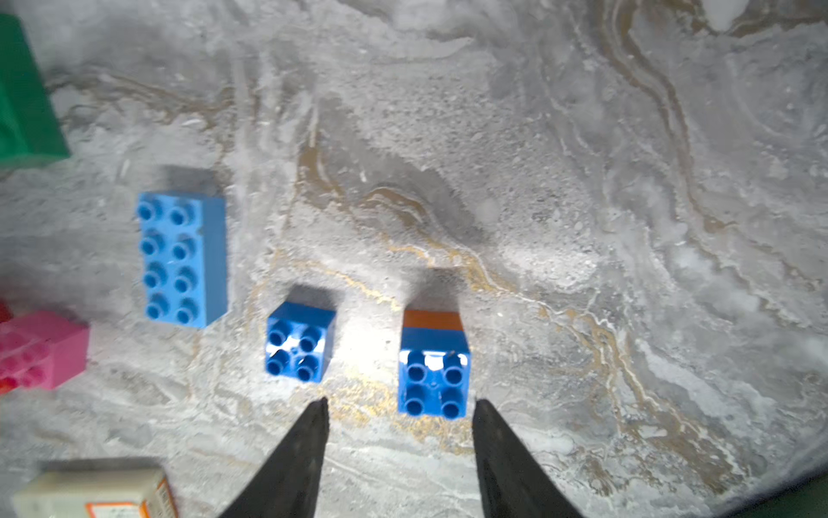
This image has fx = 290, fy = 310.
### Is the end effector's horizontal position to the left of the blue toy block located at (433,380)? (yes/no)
yes

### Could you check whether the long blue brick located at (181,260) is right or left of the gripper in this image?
left

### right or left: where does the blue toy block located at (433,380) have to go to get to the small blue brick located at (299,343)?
left

